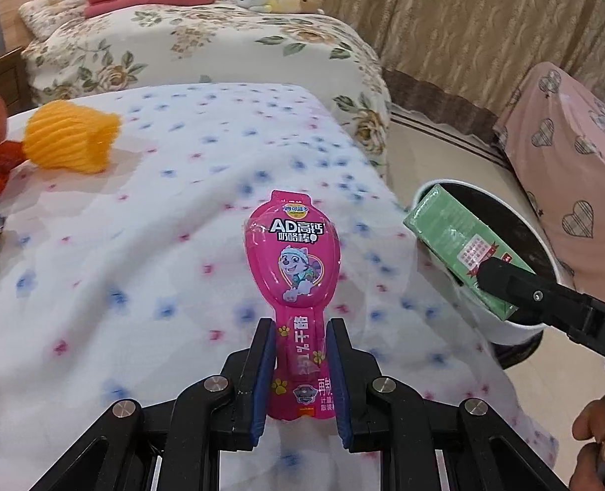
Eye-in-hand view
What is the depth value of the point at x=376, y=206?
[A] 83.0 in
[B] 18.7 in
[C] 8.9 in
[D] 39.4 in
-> C
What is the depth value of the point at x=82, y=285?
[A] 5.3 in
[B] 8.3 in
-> A
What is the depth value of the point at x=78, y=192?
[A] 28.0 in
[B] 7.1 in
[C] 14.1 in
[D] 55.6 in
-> B
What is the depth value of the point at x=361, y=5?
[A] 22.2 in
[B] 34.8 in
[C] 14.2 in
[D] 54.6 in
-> D
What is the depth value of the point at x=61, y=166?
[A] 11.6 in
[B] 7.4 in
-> B
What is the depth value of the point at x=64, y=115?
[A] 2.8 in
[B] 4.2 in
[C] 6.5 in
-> C
